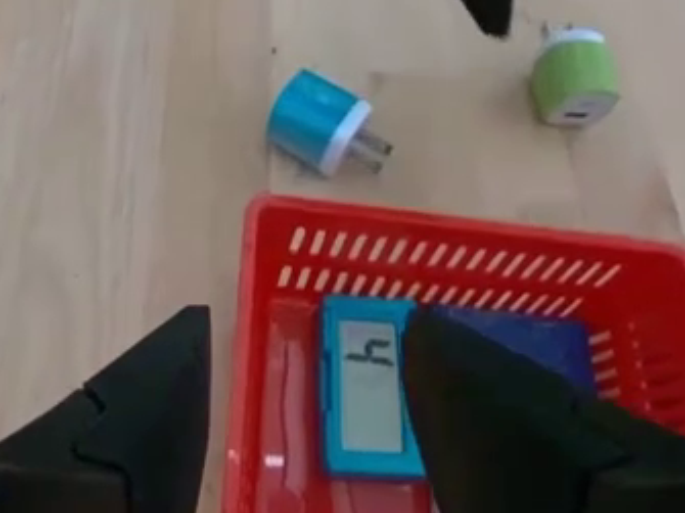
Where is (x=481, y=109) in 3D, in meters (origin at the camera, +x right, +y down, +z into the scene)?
(0.063, -0.069, 0.319)

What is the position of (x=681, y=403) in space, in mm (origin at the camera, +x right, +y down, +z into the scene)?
(107, 46, 233)

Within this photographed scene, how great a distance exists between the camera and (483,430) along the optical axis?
0.08 meters

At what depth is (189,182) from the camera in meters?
0.27

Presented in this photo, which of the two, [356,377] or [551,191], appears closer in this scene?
[356,377]

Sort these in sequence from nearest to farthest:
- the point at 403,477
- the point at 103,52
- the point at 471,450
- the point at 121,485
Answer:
the point at 121,485, the point at 471,450, the point at 403,477, the point at 103,52

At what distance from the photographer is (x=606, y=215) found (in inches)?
12.24

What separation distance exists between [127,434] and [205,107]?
0.24m

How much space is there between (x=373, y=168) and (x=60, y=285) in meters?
0.14

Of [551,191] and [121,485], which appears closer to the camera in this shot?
[121,485]

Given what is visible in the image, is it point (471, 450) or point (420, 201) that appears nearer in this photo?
point (471, 450)

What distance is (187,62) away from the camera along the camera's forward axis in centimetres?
29.0

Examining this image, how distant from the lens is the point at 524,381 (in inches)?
3.19

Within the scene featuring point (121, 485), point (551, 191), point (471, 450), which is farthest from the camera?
point (551, 191)

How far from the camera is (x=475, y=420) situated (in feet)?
0.27

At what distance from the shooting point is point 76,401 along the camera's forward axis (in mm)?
69

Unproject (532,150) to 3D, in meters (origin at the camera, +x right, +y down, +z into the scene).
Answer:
(0.085, -0.049, 0.317)

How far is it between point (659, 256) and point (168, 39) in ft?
0.70

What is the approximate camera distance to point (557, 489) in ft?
0.22

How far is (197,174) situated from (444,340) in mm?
195

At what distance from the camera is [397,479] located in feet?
0.77

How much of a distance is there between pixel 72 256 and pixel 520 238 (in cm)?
16.1
